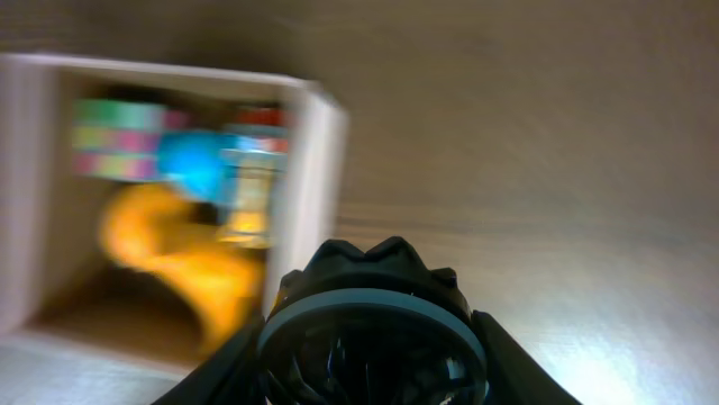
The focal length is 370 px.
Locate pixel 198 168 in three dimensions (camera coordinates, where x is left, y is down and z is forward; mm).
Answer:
(112, -23, 259)

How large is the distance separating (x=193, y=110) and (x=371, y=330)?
0.980ft

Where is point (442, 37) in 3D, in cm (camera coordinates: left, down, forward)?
(-6.7, -12.8, 28.4)

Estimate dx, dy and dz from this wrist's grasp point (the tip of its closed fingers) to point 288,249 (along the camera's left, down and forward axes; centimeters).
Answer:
(4.0, -0.7, 12.0)

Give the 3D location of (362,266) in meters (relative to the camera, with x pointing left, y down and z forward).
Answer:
(-0.001, 0.015, 0.083)

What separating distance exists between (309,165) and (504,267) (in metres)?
0.176

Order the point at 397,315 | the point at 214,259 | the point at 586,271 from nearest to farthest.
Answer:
the point at 397,315 < the point at 214,259 < the point at 586,271

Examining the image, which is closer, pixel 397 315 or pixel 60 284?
pixel 397 315

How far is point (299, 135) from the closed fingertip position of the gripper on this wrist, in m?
0.135

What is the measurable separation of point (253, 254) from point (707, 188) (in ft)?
1.079

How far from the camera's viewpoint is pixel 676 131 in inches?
10.33

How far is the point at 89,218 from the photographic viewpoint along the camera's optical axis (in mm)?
280

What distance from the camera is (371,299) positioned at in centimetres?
7.4

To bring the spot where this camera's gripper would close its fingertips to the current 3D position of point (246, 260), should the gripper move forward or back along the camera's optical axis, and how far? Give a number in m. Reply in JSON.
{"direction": "forward", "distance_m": 0.156}

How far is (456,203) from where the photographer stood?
0.289m

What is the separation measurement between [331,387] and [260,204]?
170 millimetres

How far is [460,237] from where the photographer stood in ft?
0.953

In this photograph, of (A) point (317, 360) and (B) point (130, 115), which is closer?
(A) point (317, 360)

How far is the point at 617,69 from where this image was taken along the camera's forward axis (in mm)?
266

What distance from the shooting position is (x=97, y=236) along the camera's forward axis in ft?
0.951

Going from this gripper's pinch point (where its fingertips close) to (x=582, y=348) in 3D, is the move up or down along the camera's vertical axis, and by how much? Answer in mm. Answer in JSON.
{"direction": "down", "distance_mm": 79}

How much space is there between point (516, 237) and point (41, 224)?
0.340m

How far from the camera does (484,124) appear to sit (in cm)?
28.3

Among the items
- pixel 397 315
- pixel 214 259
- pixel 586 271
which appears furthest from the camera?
pixel 586 271

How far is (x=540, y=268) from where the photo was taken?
28.2cm

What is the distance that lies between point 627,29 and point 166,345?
0.396 m
